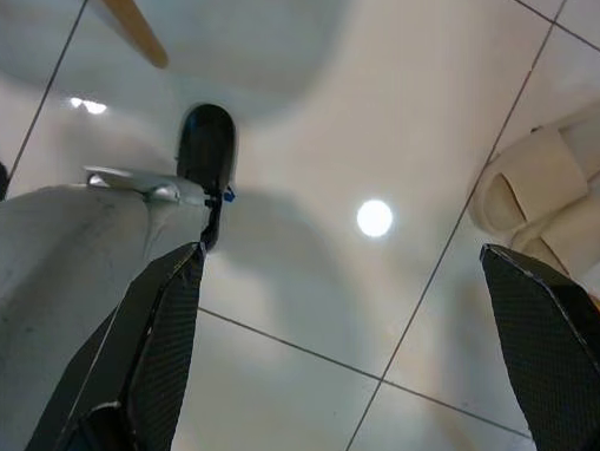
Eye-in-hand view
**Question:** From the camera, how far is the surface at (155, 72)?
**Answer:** Roughly 58.8 centimetres.

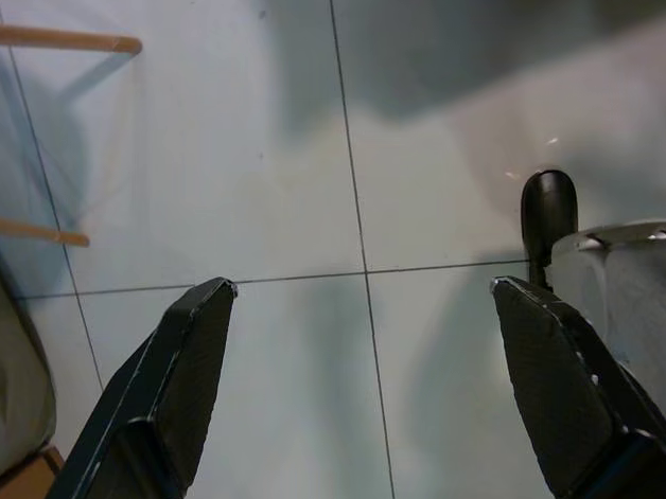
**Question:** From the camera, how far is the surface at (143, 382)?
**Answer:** Roughly 7.1 centimetres.

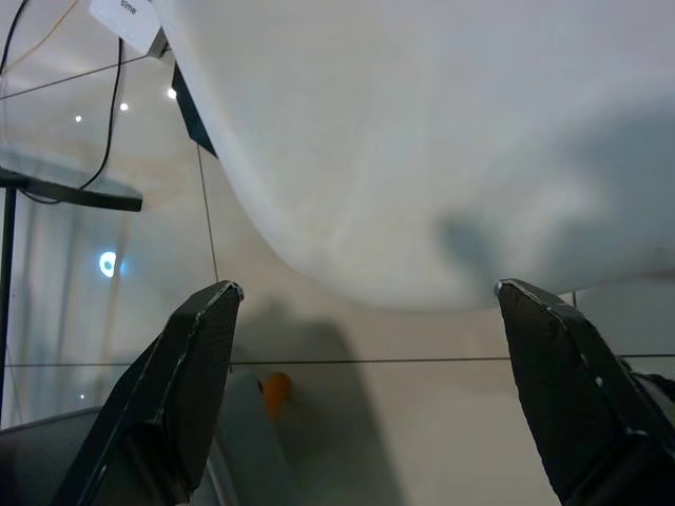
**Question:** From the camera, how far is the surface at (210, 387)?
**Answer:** Roughly 8.7 centimetres.

